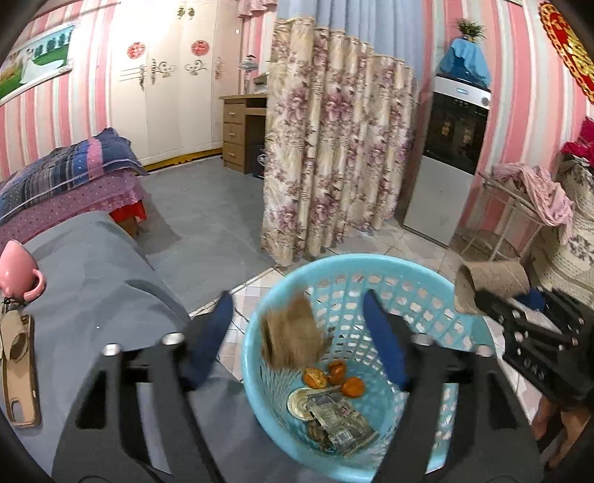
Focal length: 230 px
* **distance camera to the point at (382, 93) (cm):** 82.0
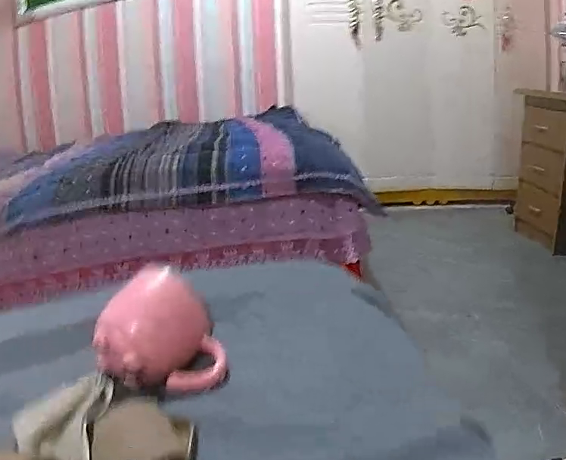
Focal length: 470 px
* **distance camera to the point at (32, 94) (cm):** 289.4
